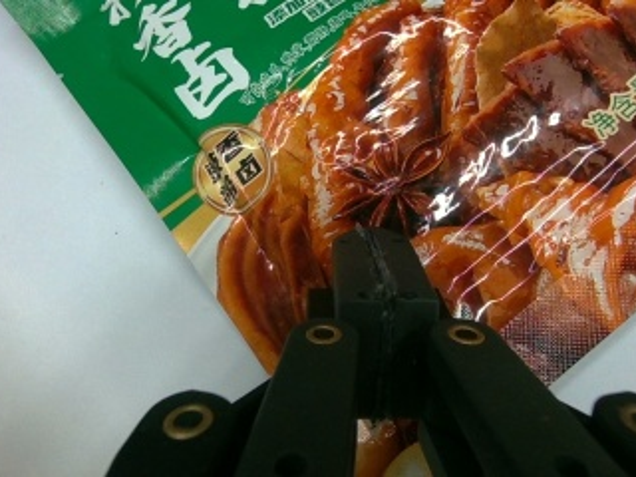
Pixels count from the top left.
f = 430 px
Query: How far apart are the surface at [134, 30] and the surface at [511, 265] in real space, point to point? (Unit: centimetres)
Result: 14
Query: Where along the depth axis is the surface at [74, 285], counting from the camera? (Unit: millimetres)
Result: 138
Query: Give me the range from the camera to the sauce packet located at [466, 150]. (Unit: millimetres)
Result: 109
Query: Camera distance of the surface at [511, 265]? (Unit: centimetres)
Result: 10
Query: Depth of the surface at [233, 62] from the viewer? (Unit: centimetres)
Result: 13
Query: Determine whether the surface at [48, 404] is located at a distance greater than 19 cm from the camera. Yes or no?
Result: No
